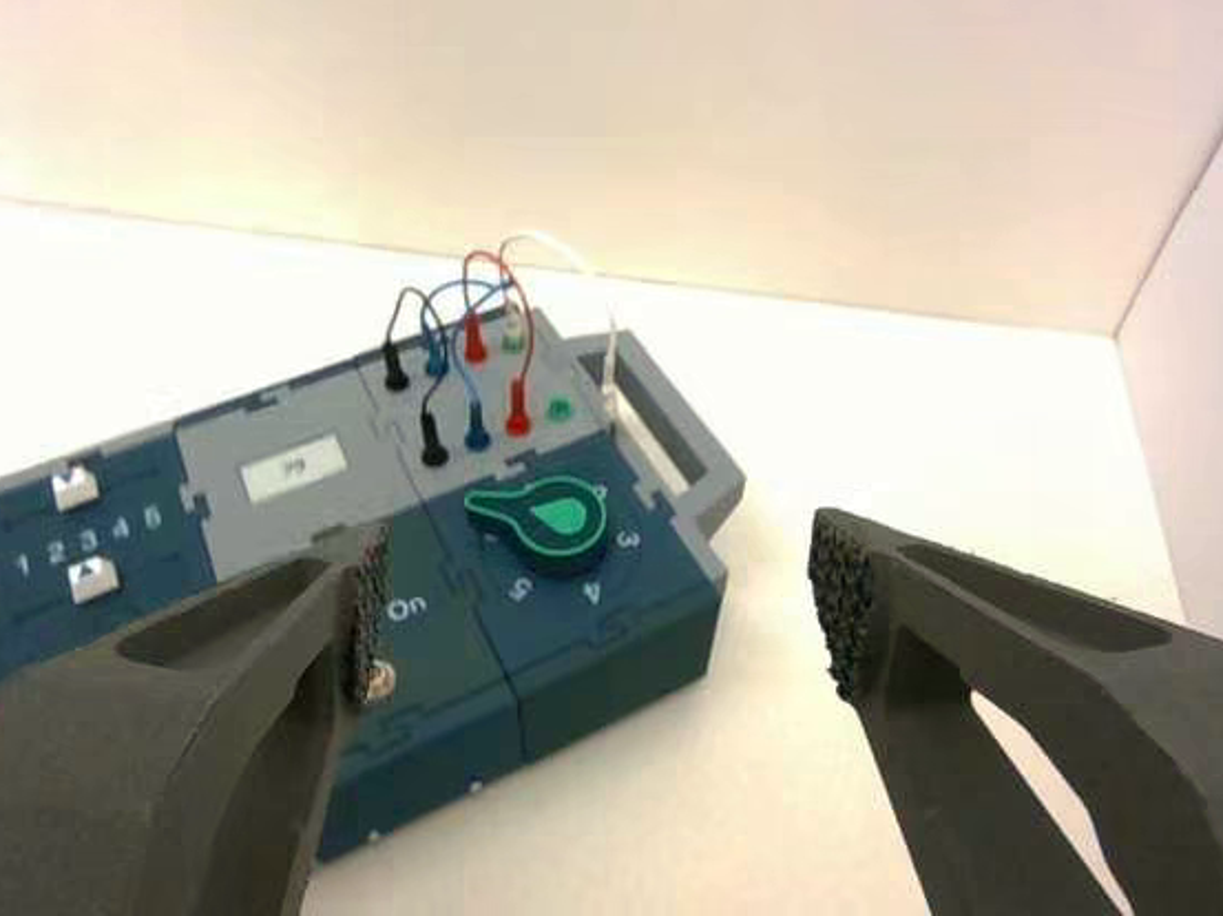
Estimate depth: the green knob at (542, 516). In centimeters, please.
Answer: around 41.8 cm
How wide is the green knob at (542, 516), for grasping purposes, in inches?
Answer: around 1.9 in
